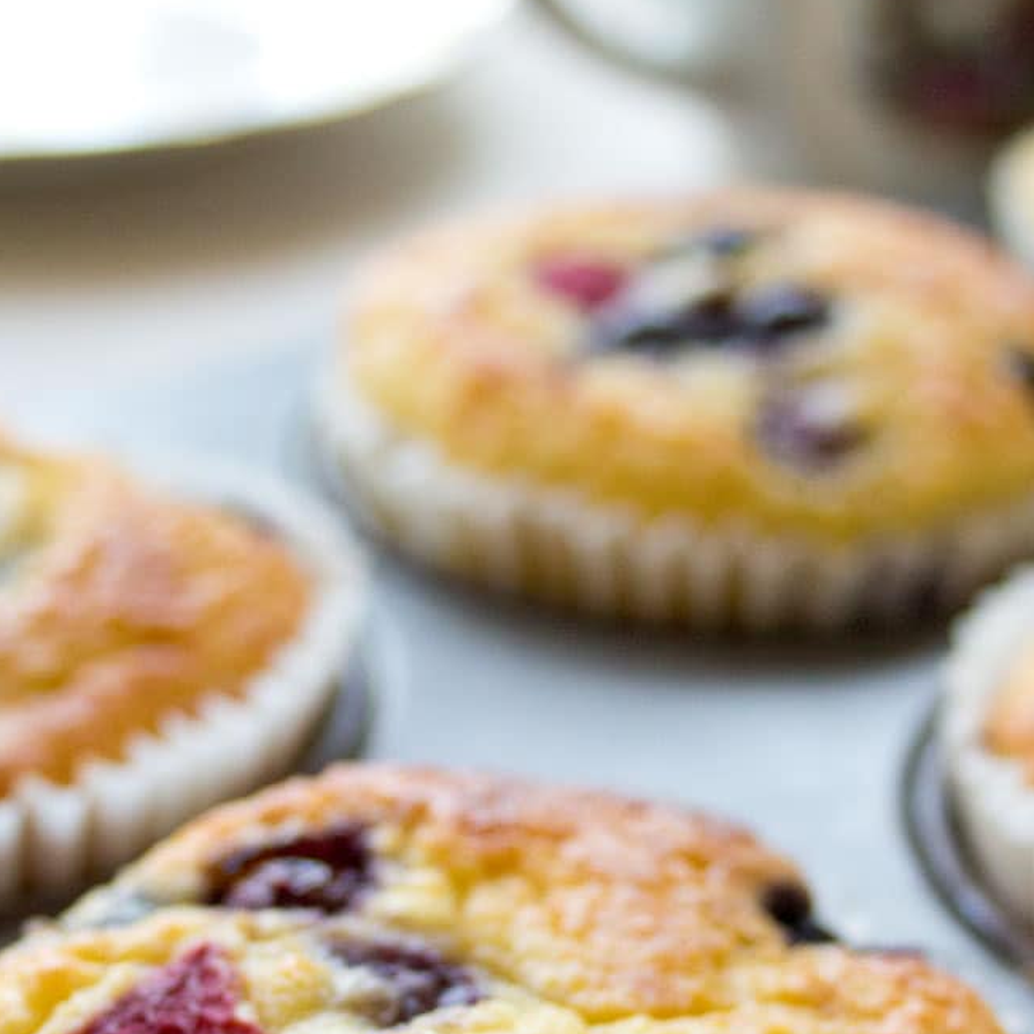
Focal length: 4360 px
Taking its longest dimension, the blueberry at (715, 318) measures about 2.0 centimeters.
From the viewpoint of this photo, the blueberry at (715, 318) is 35.4 centimeters away.
